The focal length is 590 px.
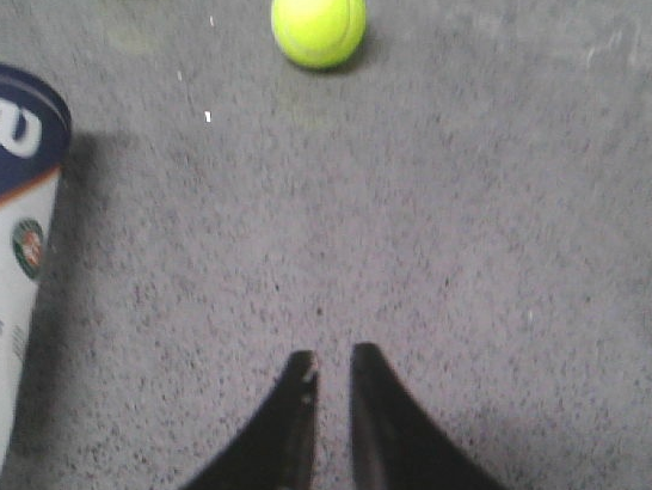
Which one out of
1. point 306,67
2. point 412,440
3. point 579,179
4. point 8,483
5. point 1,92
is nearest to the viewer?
point 412,440

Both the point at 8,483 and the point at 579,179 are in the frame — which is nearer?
the point at 8,483

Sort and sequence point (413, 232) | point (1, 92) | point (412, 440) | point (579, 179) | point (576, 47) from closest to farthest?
point (412, 440)
point (1, 92)
point (413, 232)
point (579, 179)
point (576, 47)

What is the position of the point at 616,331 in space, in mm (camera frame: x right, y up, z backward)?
(154, -46, -314)

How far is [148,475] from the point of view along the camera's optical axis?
0.858 ft

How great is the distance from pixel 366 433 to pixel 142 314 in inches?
8.72

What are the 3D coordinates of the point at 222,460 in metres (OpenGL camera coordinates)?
(-0.013, -0.028, -0.077)

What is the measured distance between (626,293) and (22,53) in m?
0.425

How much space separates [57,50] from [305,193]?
8.58 inches

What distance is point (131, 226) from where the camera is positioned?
337mm

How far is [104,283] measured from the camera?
1.034 ft

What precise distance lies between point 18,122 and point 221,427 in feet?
0.586

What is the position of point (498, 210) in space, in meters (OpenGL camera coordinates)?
(0.105, 0.021, -0.358)

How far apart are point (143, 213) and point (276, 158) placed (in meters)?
0.088

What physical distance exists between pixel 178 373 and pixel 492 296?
169 millimetres

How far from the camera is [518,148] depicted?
0.390m

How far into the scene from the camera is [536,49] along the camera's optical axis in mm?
454

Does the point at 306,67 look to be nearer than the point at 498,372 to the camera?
No

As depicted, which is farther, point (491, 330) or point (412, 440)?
point (491, 330)

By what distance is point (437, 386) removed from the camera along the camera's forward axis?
291 mm

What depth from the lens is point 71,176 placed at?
14.03 inches

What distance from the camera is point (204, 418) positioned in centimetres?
27.7

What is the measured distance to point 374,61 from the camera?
0.436 meters
